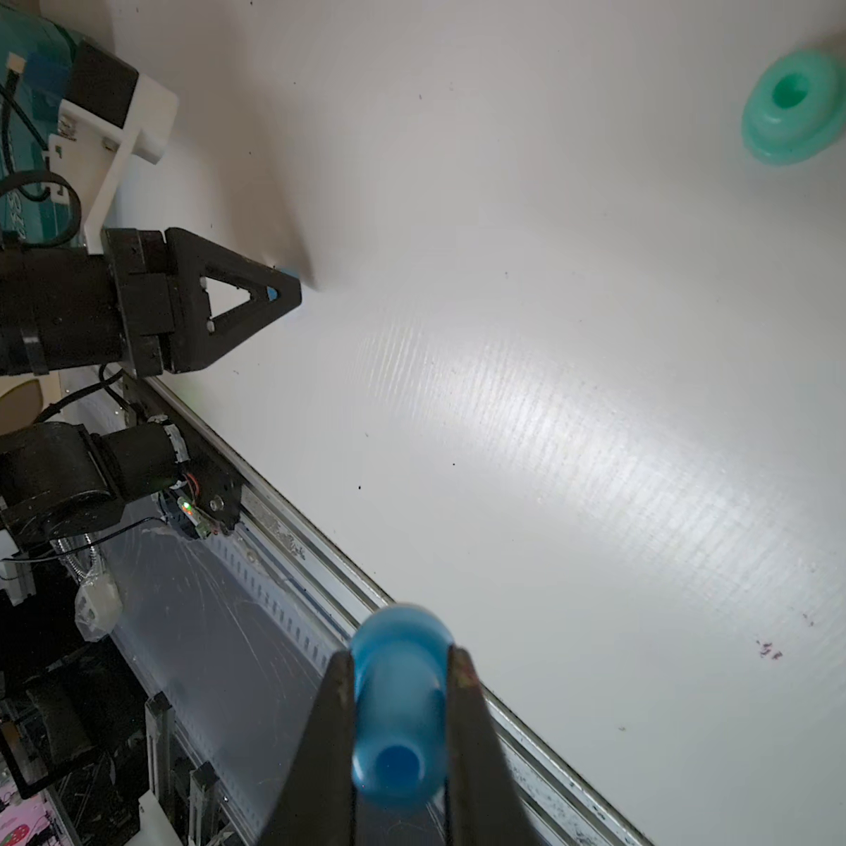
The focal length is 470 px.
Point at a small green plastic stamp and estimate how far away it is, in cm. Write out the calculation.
Pixel: (799, 107)
Edge pixels: (757, 84), (839, 134)
Apparent size = sqrt((839 - 757)**2 + (134 - 84)**2) = 96 px
Real size ~ 2.7 cm
Distance from the camera = focal length * real size / apparent size = 470 * 2.7 / 96 = 13.2 cm
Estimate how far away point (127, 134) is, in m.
0.26
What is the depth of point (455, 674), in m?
0.09
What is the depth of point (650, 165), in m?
0.17
